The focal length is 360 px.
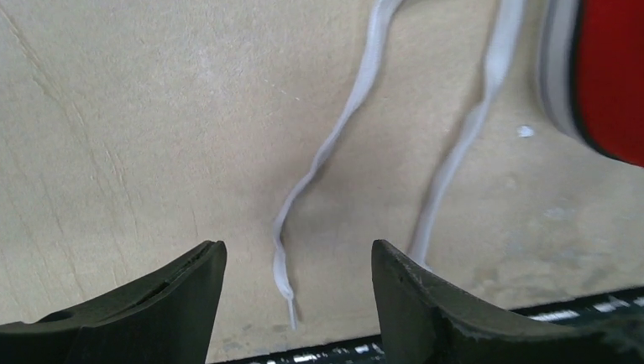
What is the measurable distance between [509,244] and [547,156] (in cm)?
4.6

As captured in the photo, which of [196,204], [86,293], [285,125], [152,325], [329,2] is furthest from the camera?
[86,293]

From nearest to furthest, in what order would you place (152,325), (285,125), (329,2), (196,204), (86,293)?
1. (152,325)
2. (329,2)
3. (285,125)
4. (196,204)
5. (86,293)

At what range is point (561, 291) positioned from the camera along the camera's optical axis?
0.603 ft

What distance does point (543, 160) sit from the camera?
0.156 metres

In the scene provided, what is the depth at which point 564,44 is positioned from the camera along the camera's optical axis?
0.133 m

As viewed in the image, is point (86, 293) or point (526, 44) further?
point (86, 293)

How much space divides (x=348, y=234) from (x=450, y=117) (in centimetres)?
7.2

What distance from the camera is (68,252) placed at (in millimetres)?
197

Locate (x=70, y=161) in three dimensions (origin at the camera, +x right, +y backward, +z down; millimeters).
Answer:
(-123, -173, -10)

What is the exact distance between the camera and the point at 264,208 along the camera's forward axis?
0.176 metres

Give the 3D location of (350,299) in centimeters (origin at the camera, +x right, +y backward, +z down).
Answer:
(1.5, -19.6, 6.4)

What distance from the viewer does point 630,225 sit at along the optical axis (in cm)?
16.6

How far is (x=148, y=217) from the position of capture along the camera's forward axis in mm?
183

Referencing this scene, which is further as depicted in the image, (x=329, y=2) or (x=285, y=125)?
(x=285, y=125)

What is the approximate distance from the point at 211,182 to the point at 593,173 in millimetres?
171

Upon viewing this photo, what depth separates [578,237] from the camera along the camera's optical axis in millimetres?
170

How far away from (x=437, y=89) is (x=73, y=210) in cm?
18.8

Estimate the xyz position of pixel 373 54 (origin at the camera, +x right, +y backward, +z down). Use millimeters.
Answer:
(20, -143, -50)

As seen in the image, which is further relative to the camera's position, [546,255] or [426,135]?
[546,255]

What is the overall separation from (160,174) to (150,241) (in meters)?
0.041

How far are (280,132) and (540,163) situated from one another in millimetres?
113

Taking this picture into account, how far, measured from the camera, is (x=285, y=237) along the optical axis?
0.182 m
